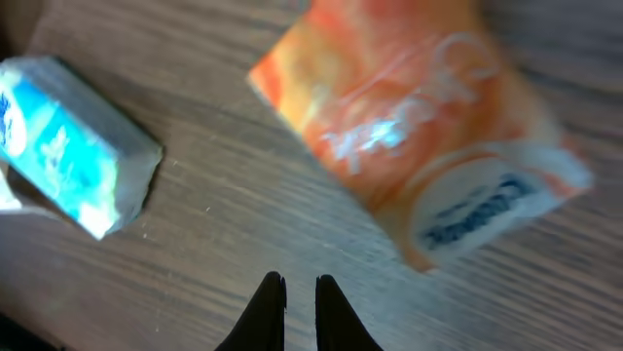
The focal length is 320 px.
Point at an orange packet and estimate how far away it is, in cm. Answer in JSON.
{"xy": [385, 79], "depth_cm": 7.0}
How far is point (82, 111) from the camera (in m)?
0.13
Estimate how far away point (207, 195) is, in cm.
14.8
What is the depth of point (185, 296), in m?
0.19
